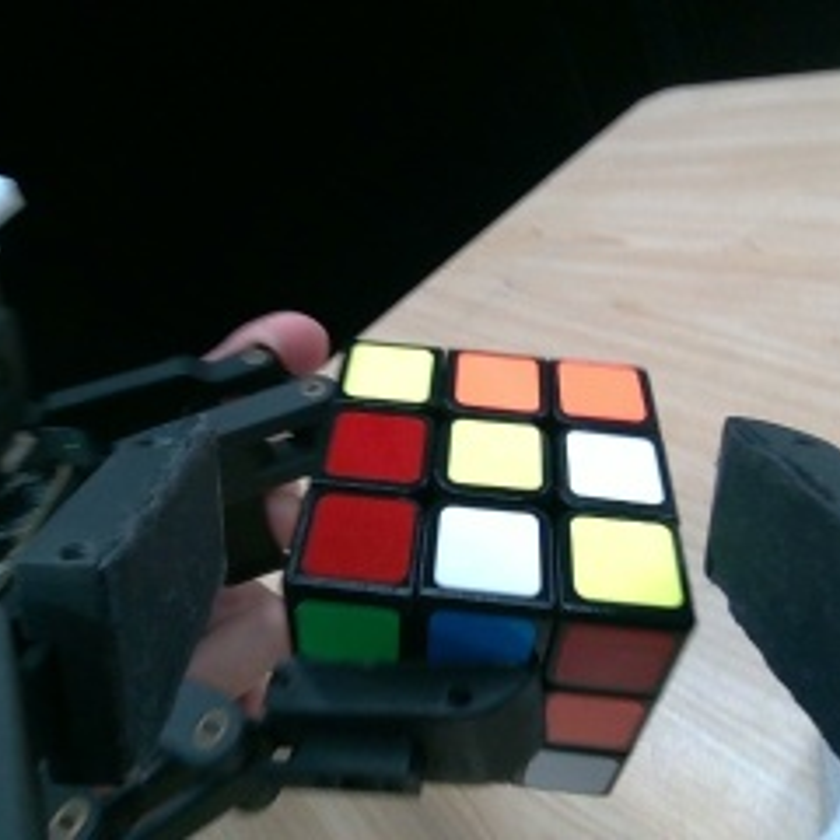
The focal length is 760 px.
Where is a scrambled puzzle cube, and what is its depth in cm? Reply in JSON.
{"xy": [491, 554], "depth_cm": 10.3}
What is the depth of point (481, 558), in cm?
10.2
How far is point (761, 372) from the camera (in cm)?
31.8
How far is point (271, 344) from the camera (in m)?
0.181
